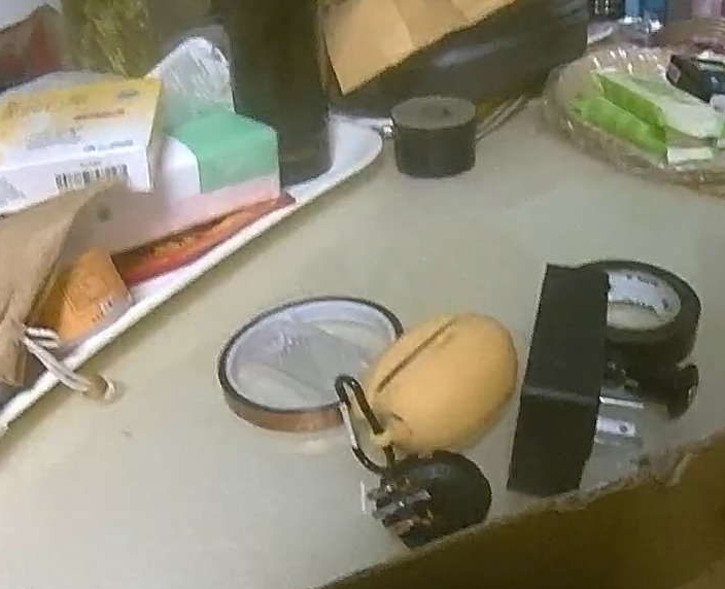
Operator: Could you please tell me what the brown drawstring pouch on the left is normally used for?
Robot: Holding and carrying small items.
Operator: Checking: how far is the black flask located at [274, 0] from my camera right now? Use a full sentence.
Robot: The camera depth at the black flask located at [274, 0] is 461 mm.
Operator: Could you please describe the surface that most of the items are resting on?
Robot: The items are on a plain, pale tabletop.
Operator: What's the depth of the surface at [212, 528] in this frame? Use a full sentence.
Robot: The camera depth at the surface at [212, 528] is 286 mm.
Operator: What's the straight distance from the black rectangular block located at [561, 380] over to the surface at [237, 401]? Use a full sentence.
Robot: The vector from the black rectangular block located at [561, 380] to the surface at [237, 401] has a length of 147 mm.
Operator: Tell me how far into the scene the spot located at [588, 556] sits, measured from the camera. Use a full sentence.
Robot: The depth of the spot located at [588, 556] is 197 mm.
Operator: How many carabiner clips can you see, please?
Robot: Just one.
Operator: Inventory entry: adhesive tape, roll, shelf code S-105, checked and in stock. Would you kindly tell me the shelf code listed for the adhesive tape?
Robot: It's S-105.
